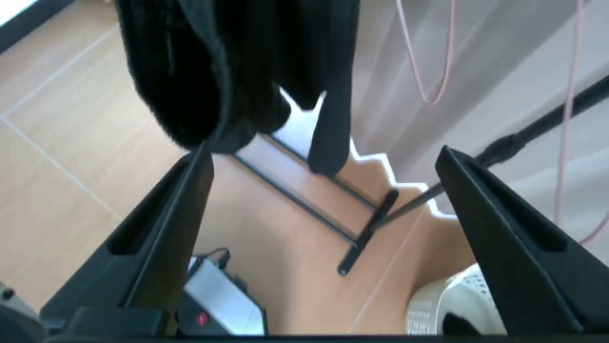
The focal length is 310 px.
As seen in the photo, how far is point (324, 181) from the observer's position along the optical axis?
4.329ft

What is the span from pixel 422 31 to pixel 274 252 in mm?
913

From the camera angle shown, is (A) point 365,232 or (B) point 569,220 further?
(A) point 365,232

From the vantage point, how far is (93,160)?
1.295m

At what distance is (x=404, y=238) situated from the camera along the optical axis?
4.168 feet

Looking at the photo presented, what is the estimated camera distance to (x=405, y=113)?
1.002 meters

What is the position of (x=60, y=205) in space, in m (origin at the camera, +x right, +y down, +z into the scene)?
(-0.976, 0.136, 1.221)

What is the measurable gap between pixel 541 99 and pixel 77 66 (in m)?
1.799

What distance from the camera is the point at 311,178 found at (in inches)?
52.16

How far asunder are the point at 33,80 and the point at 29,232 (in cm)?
71.5

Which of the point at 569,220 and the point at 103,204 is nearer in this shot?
the point at 569,220

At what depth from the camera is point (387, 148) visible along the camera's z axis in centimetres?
125.5

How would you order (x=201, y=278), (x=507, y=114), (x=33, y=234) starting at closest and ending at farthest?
(x=507, y=114) < (x=201, y=278) < (x=33, y=234)

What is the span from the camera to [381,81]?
2.989 feet

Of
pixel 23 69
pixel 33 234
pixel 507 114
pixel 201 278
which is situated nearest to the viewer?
pixel 507 114

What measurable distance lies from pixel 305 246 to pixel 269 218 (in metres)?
0.184

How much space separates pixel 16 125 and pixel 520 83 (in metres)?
1.823

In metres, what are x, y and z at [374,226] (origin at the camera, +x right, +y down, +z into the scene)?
(0.264, 0.206, 1.161)

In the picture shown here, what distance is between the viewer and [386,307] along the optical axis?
1180 millimetres

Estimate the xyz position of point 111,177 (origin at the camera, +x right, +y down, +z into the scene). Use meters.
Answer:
(-0.801, 0.027, 1.277)

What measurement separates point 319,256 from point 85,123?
1170mm

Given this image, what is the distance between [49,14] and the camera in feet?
4.995

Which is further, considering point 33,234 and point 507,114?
point 33,234
